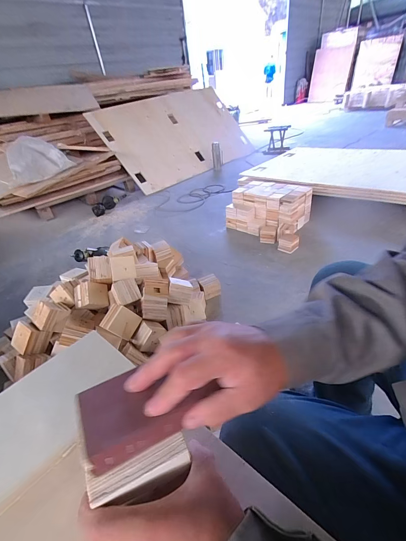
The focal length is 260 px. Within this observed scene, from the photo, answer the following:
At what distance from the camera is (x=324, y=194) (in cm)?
187.7

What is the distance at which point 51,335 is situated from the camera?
3.238 feet

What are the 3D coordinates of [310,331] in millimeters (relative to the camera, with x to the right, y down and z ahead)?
(108, 62, 259)

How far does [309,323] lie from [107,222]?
244.8 centimetres

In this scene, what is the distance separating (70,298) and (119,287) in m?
0.245

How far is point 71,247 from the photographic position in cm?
210.5

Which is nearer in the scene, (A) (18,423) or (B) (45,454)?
(B) (45,454)

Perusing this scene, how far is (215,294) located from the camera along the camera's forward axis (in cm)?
136.0

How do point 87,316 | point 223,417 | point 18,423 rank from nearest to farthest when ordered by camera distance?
point 223,417 < point 18,423 < point 87,316

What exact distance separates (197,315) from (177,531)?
923mm

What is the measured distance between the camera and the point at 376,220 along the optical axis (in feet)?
5.564

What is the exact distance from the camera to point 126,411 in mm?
242

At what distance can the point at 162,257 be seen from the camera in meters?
1.408

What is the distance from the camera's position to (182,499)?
0.722ft

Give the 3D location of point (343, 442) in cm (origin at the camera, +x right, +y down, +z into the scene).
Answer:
(18.7, 22.9, 33.4)

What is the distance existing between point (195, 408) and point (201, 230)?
1834 millimetres

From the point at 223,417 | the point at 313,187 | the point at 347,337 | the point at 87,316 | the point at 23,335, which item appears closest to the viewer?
the point at 223,417

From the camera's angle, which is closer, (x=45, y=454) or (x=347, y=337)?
(x=347, y=337)

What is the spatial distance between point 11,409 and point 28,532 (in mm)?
167

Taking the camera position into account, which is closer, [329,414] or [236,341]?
[236,341]

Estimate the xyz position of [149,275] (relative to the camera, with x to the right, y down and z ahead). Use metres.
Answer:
(-0.220, 0.022, 1.104)

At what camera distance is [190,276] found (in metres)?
1.500

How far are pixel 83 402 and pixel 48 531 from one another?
0.540ft
